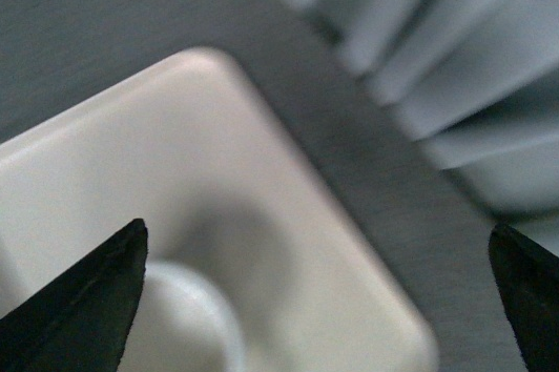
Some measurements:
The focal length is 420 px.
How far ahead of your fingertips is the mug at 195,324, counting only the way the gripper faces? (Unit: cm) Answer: 9.7 centimeters along the approach axis.
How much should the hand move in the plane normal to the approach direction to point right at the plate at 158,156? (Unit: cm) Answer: It's 10.1 centimeters left and 9.4 centimeters down in the gripper's frame.
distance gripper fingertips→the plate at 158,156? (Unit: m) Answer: Roughly 0.229 meters.
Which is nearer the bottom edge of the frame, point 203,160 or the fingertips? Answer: The fingertips are nearer the bottom of the frame than point 203,160.
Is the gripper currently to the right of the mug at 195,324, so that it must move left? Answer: yes
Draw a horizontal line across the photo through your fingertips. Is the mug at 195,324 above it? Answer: No.
